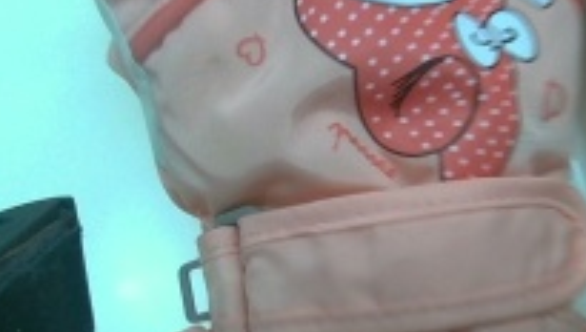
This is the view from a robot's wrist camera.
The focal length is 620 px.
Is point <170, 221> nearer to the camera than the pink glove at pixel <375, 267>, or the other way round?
the pink glove at pixel <375, 267>

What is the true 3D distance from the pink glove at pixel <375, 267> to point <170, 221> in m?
roughly 0.113 meters

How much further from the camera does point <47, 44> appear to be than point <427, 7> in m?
roughly 0.112 meters

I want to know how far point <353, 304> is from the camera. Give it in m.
roughly 0.094 meters

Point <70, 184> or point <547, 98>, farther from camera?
point <70, 184>

